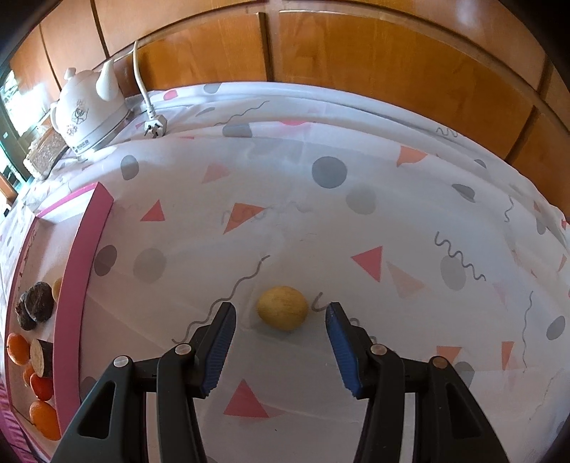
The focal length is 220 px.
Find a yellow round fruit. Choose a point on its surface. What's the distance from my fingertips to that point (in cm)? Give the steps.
Where the fingertips would meet: at (282, 309), depth ≈ 12.9 cm
Yellow round fruit: at (281, 306), depth ≈ 11.9 cm
Ahead = object depth − fingertip depth = 11.9 − 12.9 = -1.0 cm
Right of the fingertips ≈ 0.0 cm
Down from the fingertips ≈ -0.5 cm
Total distance = √(ahead² + right² + down²) = √((-1.0)² + 0.0² + (-0.5)²) = 1.1 cm
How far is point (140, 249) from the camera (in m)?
0.156
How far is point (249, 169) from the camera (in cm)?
18.8
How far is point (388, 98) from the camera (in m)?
0.211
